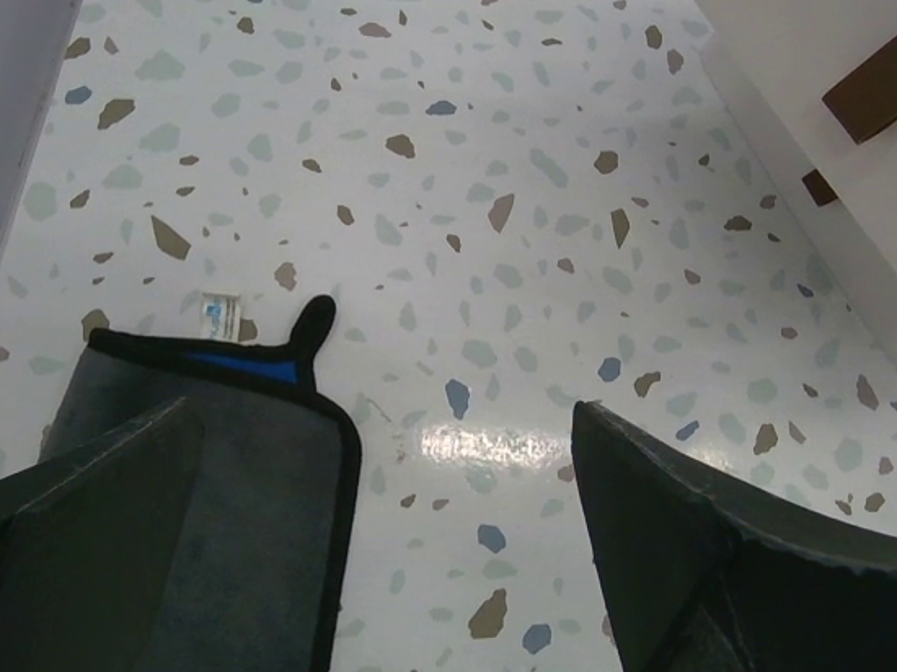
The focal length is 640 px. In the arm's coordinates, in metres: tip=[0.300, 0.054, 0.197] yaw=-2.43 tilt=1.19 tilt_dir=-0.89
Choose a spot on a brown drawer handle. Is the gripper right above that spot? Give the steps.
Brown drawer handle: pixel (889, 84)
Going straight down, the gripper lands at: (368, 481)
Gap right in the picture ≈ 0.154 m
Gap up in the picture ≈ 0.104 m
Picture right, in the arm's axes = (cos(yaw), sin(yaw)) = (cos(-2.43), sin(-2.43)) = (-0.757, -0.653)
Picture up, in the arm's axes = (-sin(yaw), cos(yaw)) = (0.653, -0.757)
Move = gap right · picture right + gap up · picture up = 0.154 · (-0.757, -0.653) + 0.104 · (0.653, -0.757) = (-0.049, -0.179) m
Goal = tip + move = (0.300, 0.054) + (-0.049, -0.179) = (0.251, -0.125) m
Distance to move = √((-0.049)² + (-0.179)²) = 0.186 m
Lined up (within 0.02 m)? 0.186 ≥ 0.02, so no
